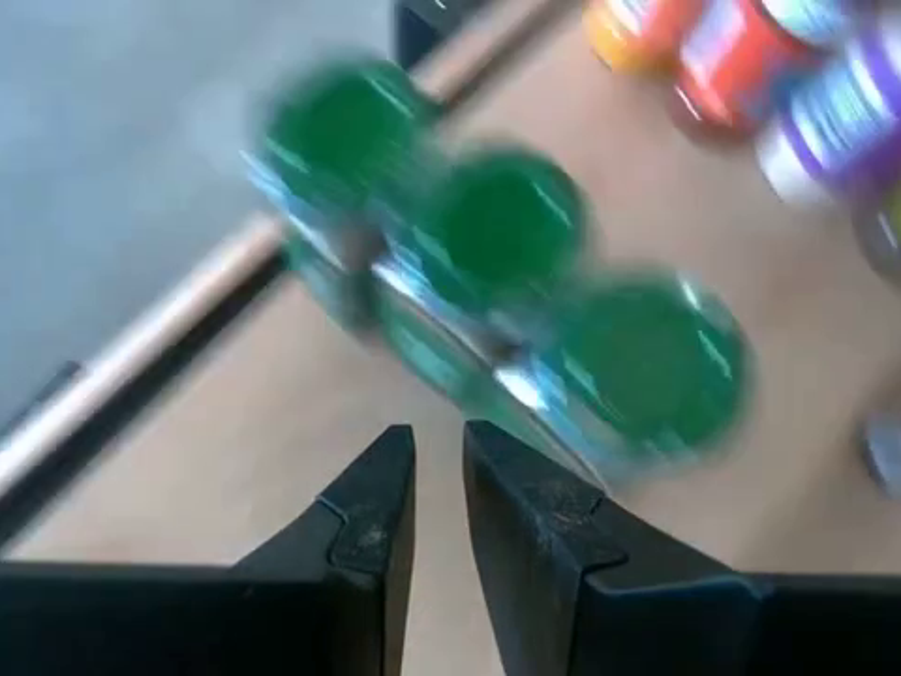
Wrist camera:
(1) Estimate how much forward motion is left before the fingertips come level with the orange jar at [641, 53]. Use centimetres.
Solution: 18.9 centimetres.
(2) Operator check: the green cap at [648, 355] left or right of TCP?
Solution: Right.
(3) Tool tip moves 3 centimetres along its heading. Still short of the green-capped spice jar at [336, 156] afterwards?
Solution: Yes.
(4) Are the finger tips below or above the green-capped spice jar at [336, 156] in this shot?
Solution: Below.
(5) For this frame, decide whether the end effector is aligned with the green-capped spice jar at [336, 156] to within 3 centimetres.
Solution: No.
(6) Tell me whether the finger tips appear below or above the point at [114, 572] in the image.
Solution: Above.
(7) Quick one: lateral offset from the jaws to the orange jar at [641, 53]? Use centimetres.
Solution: Right: 10.3 centimetres.
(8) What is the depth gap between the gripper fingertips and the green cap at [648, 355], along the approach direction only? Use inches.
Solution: 1.0 inches.
